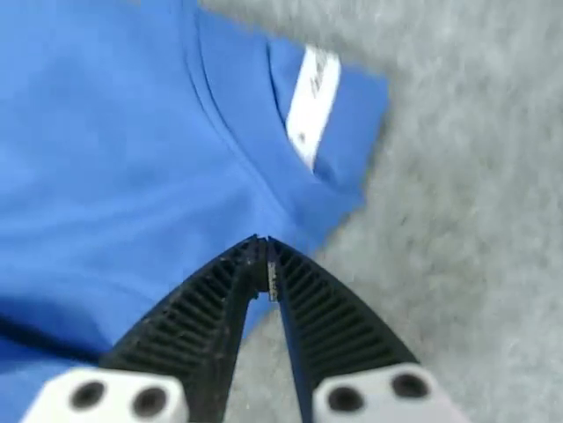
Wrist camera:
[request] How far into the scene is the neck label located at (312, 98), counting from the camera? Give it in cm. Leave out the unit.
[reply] 13.5
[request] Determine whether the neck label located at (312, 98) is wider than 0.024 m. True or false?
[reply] False.
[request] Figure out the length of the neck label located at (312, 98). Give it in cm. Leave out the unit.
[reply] 3.5
